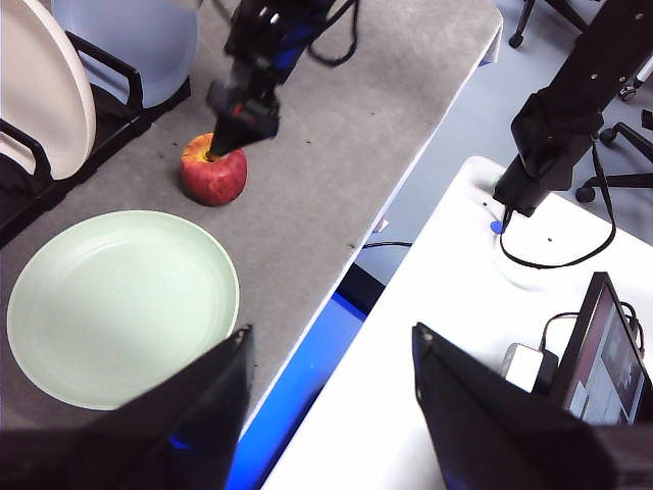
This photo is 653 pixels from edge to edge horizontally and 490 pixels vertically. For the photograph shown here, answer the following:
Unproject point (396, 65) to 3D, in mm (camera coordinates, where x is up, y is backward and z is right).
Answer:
(272, -703, 94)

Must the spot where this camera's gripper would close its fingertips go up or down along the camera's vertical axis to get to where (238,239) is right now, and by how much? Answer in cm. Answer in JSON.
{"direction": "up", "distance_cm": 3.6}

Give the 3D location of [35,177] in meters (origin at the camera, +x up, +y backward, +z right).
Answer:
(0.070, -0.475, -0.305)

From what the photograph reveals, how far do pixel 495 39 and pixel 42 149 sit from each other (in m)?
0.71

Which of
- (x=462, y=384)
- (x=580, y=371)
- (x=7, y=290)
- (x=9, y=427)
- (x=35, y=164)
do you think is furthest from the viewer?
(x=35, y=164)

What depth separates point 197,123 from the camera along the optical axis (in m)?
0.58

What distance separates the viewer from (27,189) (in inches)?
18.84

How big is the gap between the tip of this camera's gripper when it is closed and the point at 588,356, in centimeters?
33.0

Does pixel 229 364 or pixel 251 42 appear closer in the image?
pixel 229 364

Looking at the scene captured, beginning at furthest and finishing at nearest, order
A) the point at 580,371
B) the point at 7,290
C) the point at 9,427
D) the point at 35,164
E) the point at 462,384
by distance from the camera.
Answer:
1. the point at 35,164
2. the point at 7,290
3. the point at 9,427
4. the point at 580,371
5. the point at 462,384

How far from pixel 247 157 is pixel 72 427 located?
0.34m

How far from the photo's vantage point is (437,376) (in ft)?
0.36

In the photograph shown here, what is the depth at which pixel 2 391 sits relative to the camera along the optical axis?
401 millimetres

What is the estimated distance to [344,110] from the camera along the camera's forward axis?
2.093 ft

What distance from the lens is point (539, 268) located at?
55.9 centimetres

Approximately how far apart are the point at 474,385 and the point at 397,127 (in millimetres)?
583

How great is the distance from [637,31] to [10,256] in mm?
606

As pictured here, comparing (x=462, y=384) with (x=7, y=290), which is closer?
(x=462, y=384)

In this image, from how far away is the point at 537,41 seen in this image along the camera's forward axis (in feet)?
7.25

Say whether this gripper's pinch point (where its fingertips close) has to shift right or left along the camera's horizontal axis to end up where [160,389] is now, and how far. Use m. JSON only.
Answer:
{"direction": "left", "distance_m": 0.036}

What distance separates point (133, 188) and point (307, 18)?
278mm

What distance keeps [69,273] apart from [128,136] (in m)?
0.18

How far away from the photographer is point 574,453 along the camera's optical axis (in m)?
0.06

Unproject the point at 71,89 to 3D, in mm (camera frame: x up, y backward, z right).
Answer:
(137, -409, -230)

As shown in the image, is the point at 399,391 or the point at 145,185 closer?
the point at 399,391

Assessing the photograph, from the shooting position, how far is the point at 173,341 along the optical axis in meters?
0.44

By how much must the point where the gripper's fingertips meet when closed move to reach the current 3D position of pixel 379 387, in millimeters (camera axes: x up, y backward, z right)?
(-111, -338, 44)
